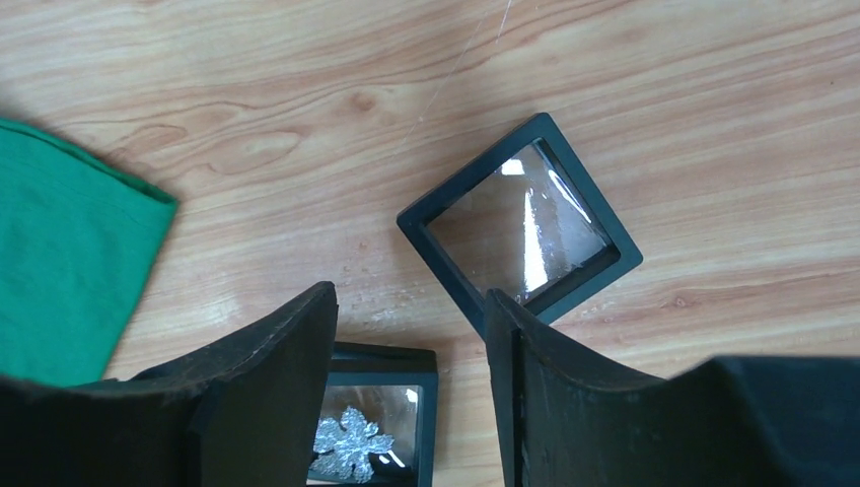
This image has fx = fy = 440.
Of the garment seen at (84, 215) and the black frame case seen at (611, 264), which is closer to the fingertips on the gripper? The black frame case
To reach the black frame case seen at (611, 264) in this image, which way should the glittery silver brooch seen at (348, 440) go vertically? Up
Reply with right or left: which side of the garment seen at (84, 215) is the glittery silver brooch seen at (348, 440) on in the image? Right
